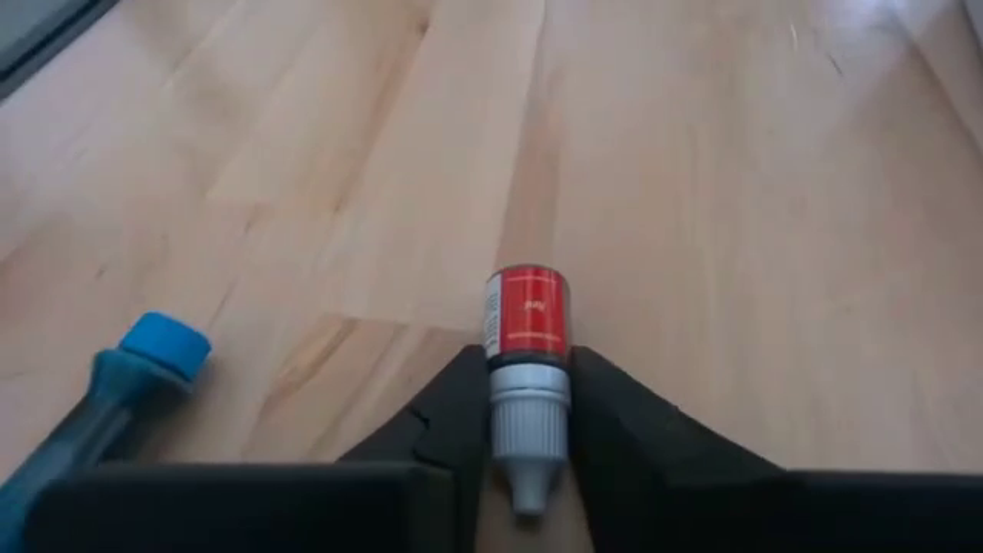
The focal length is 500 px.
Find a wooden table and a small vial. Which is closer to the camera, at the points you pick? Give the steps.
Wooden table: at (738, 231), depth ≈ 13.0 cm
Small vial: at (529, 346), depth ≈ 9.5 cm
Depths: 9.5 < 13.0
Closer to the camera: small vial
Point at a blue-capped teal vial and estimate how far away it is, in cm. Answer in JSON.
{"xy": [106, 407], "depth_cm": 9.8}
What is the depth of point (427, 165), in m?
0.148
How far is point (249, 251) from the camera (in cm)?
13.3
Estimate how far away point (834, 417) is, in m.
0.102
